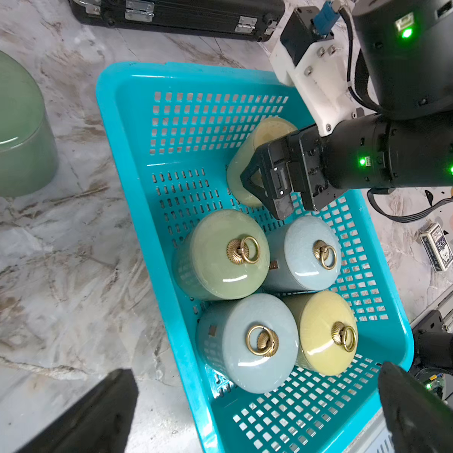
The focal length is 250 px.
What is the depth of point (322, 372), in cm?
25.3
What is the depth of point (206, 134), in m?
0.298
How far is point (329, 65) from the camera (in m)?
0.215
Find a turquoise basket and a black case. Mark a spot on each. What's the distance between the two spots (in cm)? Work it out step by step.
Turquoise basket: pixel (180, 112), depth ≈ 25.4 cm
Black case: pixel (238, 19), depth ≈ 37.6 cm
Offset across the image ≈ 19.0 cm
Depth offset = 37.6 - 25.4 = 12.2 cm
Total distance = √(offset across the image² + depth offset²) = √(19.0² + 12.2²) = 22.6 cm
